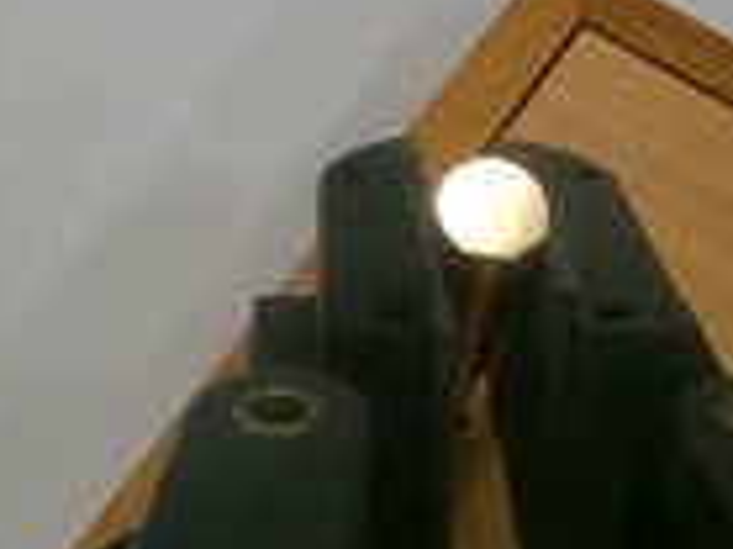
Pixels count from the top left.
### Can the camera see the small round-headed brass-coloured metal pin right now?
yes

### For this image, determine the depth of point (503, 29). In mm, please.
136 mm

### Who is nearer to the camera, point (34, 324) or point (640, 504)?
point (640, 504)

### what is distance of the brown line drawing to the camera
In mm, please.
I can't answer that: there isn't a brown line drawing in the photo.

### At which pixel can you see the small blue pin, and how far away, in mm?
No small blue pin in view, so I can't say.

